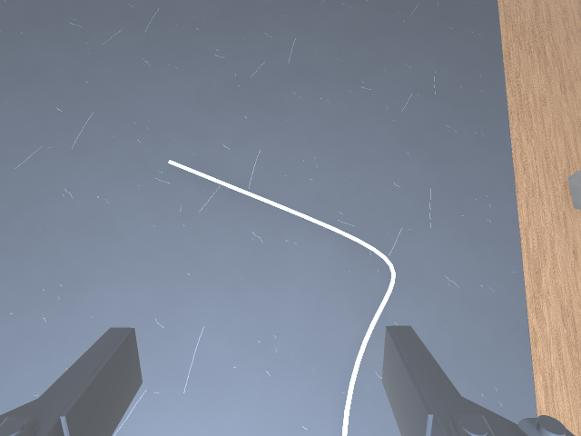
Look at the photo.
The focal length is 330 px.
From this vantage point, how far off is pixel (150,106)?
Roughly 18.0 inches

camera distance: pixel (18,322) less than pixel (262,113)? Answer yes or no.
Yes

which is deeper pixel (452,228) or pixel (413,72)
Pixel (413,72)

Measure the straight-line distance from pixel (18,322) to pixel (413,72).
Roughly 23.7 inches

